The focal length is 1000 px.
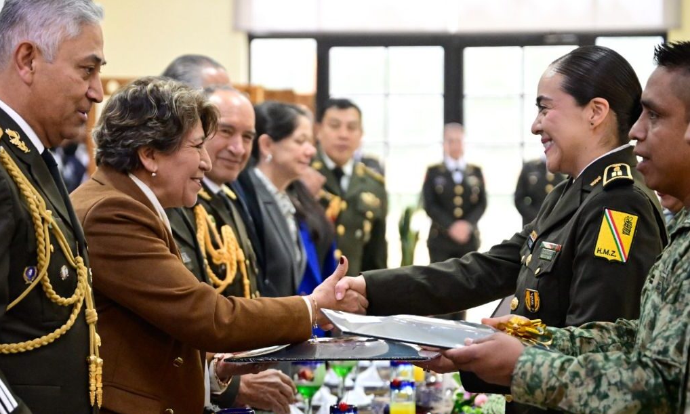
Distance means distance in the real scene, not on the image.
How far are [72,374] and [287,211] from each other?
2.55m

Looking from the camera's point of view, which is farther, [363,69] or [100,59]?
[363,69]

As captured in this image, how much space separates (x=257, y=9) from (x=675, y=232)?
28.1ft

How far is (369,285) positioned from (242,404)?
49cm

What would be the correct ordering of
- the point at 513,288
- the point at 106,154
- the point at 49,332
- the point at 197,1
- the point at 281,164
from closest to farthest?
the point at 49,332 → the point at 106,154 → the point at 513,288 → the point at 281,164 → the point at 197,1

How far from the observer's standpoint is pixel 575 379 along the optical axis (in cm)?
178

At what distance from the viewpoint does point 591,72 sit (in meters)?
2.54

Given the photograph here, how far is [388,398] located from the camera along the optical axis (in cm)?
351

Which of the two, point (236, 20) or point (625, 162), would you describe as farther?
point (236, 20)

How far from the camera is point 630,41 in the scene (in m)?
9.82

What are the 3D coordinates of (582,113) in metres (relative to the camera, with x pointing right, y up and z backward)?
(0.60, 0.24, -2.54)

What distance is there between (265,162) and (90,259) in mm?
2502

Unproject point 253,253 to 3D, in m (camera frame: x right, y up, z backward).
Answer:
(-0.33, -0.17, -3.61)

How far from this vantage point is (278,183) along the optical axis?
15.4ft

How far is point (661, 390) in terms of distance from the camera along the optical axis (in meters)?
1.72

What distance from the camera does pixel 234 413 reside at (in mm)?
2328

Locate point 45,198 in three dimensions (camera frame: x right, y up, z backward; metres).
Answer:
(-0.60, 0.02, -2.03)

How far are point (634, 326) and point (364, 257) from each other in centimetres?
541

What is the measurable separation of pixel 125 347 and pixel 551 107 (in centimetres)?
122

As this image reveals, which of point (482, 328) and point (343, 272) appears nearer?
point (482, 328)

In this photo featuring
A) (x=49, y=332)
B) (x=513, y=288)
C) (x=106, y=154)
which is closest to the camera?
(x=49, y=332)

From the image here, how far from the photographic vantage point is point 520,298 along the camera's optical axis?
2.54 m

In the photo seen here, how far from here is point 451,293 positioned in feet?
9.49
